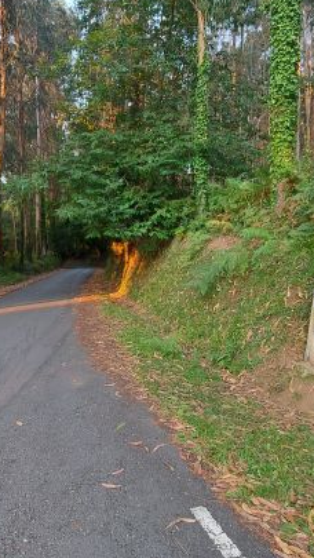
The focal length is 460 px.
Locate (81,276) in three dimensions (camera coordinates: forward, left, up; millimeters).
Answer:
(28697, 4712, 214)

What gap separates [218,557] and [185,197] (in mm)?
11353

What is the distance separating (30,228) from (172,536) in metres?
37.1

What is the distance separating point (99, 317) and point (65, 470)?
7.64 m

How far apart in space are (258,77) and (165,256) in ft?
38.9

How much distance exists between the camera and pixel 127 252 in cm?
1850

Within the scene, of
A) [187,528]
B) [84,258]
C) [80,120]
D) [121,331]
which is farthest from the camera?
[84,258]

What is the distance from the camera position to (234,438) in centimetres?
408

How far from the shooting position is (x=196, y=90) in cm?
1259

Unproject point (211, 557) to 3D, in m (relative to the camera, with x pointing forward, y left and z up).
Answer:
(2.59, -0.29, -1.50)

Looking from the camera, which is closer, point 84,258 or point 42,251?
point 42,251

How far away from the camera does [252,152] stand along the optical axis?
1358cm

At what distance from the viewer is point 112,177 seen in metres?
13.1

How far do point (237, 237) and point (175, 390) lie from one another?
14.0 ft

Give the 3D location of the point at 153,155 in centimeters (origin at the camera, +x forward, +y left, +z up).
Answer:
(1267, 10, 346)

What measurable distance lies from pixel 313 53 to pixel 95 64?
1948cm

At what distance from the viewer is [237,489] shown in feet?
10.8

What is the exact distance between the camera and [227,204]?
1008 centimetres

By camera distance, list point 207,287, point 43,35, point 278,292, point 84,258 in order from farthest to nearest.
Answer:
point 84,258
point 43,35
point 207,287
point 278,292

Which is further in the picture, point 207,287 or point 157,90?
point 157,90

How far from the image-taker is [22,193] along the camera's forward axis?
14.3m

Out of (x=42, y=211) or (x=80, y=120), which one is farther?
(x=42, y=211)

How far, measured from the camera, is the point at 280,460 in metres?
3.68
